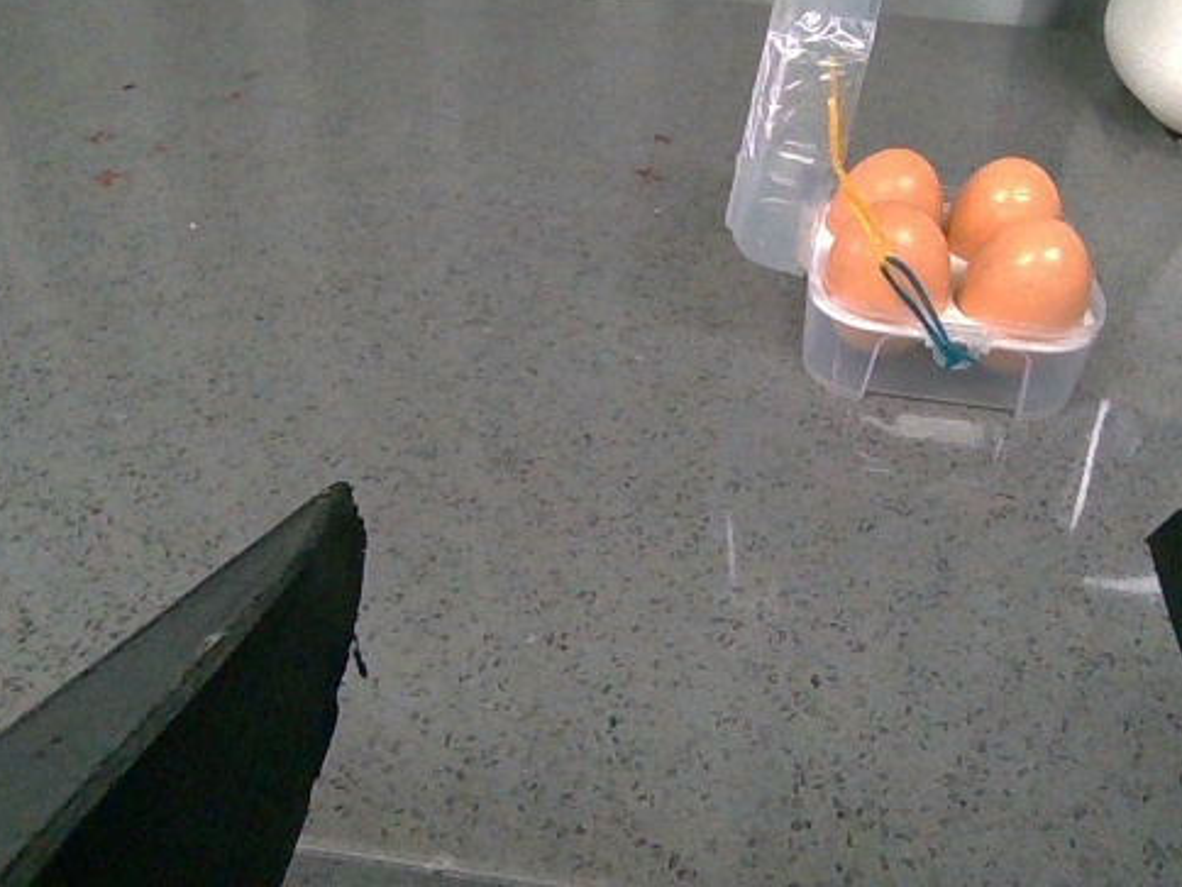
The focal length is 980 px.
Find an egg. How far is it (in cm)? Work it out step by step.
Pixel: (1029, 277)
Opposite edges: (965, 276), (1092, 276)
Size in the image = 1092 - 965 = 127 px
True size ≈ 4.0 cm
Distance from the camera = focal length · true size / size in the image = 980 · 4.0 / 127 = 30.9 cm
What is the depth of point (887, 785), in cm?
21.8
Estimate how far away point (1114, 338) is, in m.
0.378
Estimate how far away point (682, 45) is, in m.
0.670
